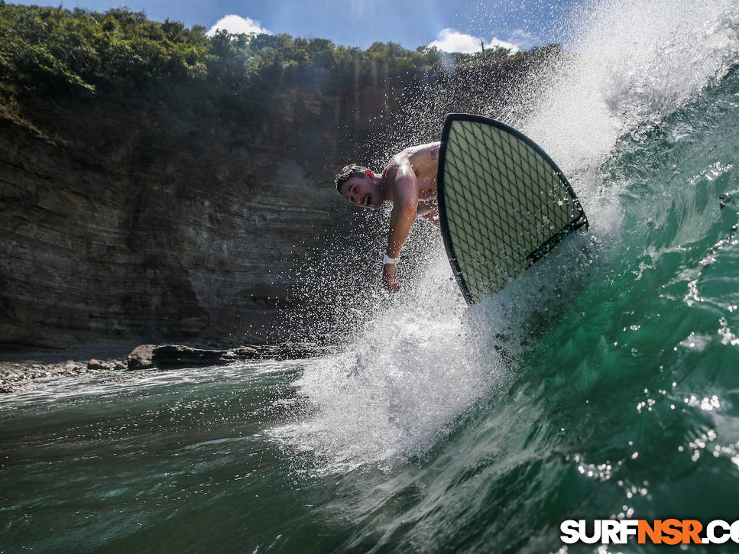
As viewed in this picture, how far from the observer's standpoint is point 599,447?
1.35 meters

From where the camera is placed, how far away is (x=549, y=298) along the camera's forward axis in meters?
2.94

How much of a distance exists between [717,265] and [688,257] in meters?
0.32

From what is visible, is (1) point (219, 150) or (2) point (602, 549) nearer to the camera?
(2) point (602, 549)

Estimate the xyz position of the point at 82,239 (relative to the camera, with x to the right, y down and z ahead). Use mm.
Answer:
(-9869, -1292, 14717)

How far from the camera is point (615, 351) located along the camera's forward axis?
1.90 m

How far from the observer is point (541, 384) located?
221 cm

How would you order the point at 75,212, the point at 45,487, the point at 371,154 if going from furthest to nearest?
the point at 371,154 > the point at 75,212 > the point at 45,487

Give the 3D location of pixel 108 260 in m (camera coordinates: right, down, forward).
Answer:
(-9.25, -0.60, 15.17)

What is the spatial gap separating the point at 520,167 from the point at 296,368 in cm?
741

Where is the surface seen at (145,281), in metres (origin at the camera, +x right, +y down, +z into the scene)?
(-8.24, 0.17, 15.71)

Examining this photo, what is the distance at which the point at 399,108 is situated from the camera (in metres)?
25.2

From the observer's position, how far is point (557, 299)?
292cm

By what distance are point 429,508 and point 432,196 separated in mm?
3205

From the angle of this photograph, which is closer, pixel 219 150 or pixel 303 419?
pixel 303 419

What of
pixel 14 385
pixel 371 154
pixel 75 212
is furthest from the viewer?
pixel 371 154

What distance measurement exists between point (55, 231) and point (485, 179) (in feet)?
51.4

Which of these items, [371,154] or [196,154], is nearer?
[196,154]

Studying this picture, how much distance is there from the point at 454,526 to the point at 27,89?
20907 millimetres

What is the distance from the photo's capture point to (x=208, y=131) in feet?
67.3

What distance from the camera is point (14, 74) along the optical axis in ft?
51.8

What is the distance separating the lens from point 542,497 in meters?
1.33

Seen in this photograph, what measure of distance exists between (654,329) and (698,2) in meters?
3.61
